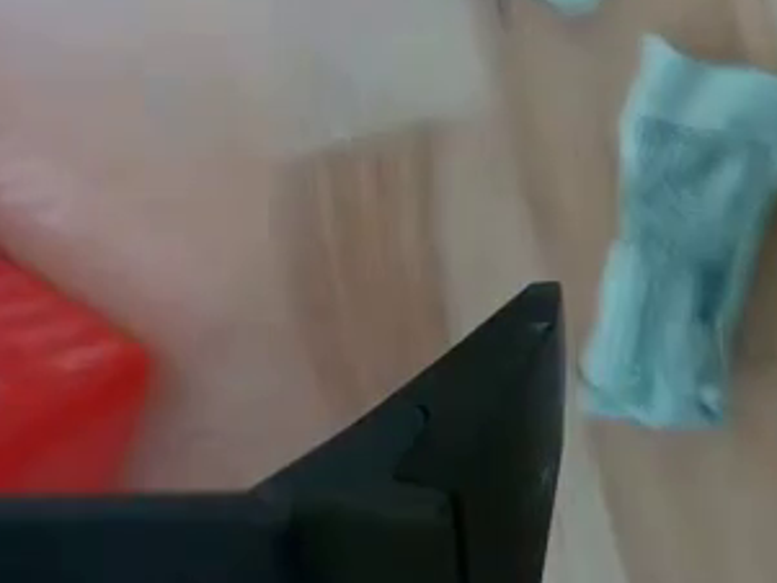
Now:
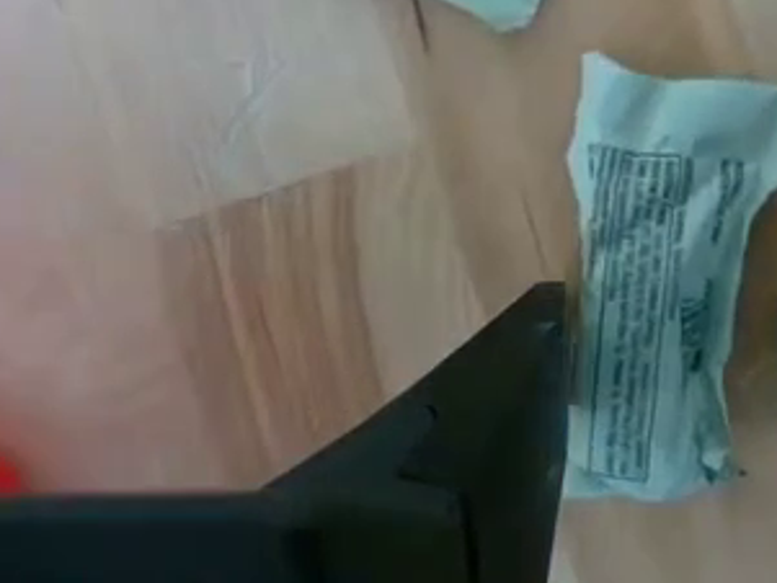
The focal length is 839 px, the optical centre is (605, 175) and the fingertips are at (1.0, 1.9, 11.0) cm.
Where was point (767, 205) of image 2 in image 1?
out of view
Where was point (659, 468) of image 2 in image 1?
[664, 397]
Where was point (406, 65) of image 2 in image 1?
[486, 39]
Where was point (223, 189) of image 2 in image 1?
[326, 135]
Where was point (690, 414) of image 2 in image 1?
[695, 355]
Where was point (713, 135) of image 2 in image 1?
[745, 119]
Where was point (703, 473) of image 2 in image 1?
[702, 412]
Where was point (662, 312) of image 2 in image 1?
[681, 264]
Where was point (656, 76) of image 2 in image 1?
[702, 62]
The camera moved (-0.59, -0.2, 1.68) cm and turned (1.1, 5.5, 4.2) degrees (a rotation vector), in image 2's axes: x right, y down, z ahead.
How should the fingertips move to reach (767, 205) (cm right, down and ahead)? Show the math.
Match in image 1: out of view, so can't triangulate
Depth by eye ≈ 10.8 cm
Right of the camera = (x - centre x) · depth / focal length = (767 - 605) · 10.8 / 839 = 2.1 cm
Down from the camera = (y - centre y) · depth / focal length = (205 - 175) · 10.8 / 839 = 0.4 cm
Offset = (right, down, depth) - fingertips = (2.1, 0.4, 10.8) - (1.0, 1.9, 11.0) = (1.1, -1.5, -0.2) cm
Would the fingertips close on that exact spot? maybe
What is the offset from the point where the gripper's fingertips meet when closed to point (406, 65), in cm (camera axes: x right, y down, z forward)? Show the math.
Match in image 1: (486, 39)
Lens distortion: small
With the camera's turn undone = (486, 39) rotated by (-1.1, -5.5, -4.2) degrees = (394, 65)
Parallax in x = 394 - 406 = -12 px
Pixels from centre = 394 - 605 = -211 px
Depth = (focal length · move right - pixels from centre · move ahead) / parallax = (839 · (-0.59) - (-211) · 1.68) / (-12) = (-495.01 - (-354.48)) / (-12) = -140.53 / (-12) = 11.7 cm
Right of the camera = (x - centre x) · depth / focal length = (406 - 605) · 11.7 / 839 = -2.8 cm
Down from the camera = (y - centre y) · depth / focal length = (65 - 175) · 11.7 / 839 = -1.5 cm
Offset = (right, down, depth) - fingertips = (-2.8, -1.5, 11.7) - (1.0, 1.9, 11.0) = (-3.8, -3.4, 0.7) cm
Would the fingertips close on that exact spot? no
